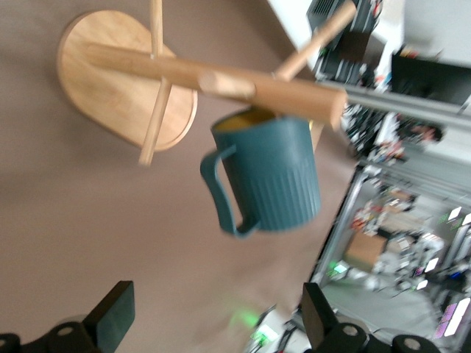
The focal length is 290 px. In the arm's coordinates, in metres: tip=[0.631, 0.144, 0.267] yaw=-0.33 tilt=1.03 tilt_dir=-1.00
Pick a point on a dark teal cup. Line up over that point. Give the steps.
Dark teal cup: pixel (274, 173)
Going straight down, the gripper lands at: (20, 147)
Gap right in the image: about 0.087 m
Gap up in the image: about 0.023 m, after correcting for the viewing angle (in raw pixels, the point is below the landing spot)
Image right, in the arm's axes = (cos(yaw), sin(yaw)) = (cos(-0.33), sin(-0.33)) = (0.946, -0.324)
Image up, in the arm's axes = (-sin(yaw), cos(yaw)) = (0.324, 0.946)
Move = gap right * image right + gap up * image up = 0.087 * (0.946, -0.324) + 0.023 * (0.324, 0.946) = (0.090, -0.006) m
New position = tip + move = (0.631, 0.144) + (0.090, -0.006) = (0.721, 0.138) m
Distance to move = sqrt(0.090^2 + (-0.006)^2) = 0.090 m
Lined up before the move (within 0.02 m)? 0.090 >= 0.02, so no
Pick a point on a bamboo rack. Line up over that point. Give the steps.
Bamboo rack: pixel (124, 87)
Going straight down, the gripper lands at: (20, 147)
Gap right in the image: about 0.133 m
Gap up in the image: about 0.026 m
Image right, in the arm's axes = (cos(yaw), sin(yaw)) = (cos(-0.33), sin(-0.33)) = (0.946, -0.324)
Image up, in the arm's axes = (-sin(yaw), cos(yaw)) = (0.324, 0.946)
Move = gap right * image right + gap up * image up = 0.133 * (0.946, -0.324) + 0.026 * (0.324, 0.946) = (0.134, -0.018) m
New position = tip + move = (0.631, 0.144) + (0.134, -0.018) = (0.765, 0.126) m
Distance to move = sqrt(0.134^2 + (-0.018)^2) = 0.135 m
Lined up before the move (within 0.02 m)? 0.135 >= 0.02, so no
